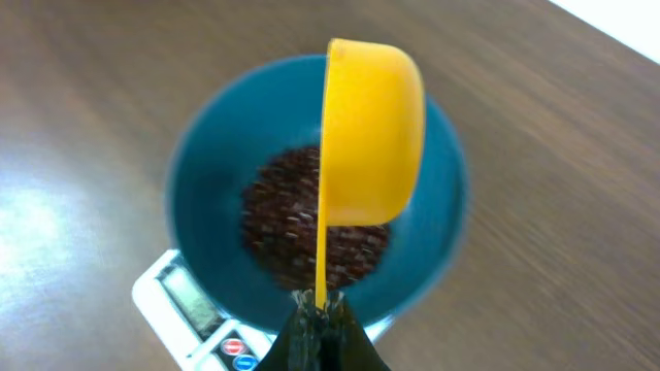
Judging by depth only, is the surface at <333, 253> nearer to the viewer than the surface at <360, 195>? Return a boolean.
false
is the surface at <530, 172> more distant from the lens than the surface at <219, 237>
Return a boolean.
true
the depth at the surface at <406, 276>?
about 19.2 cm
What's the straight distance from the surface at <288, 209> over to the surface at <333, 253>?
about 4.5 cm
